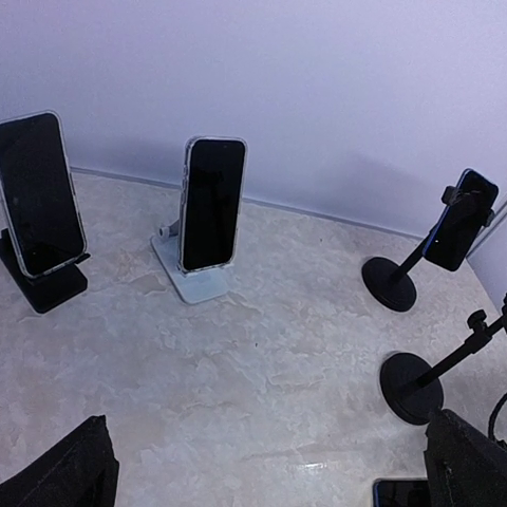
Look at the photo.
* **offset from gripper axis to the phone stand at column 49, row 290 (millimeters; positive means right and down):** [-231, 104]
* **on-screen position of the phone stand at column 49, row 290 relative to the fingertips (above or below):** above
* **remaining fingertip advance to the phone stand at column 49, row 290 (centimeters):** 23.9
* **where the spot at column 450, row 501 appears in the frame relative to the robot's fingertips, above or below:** below
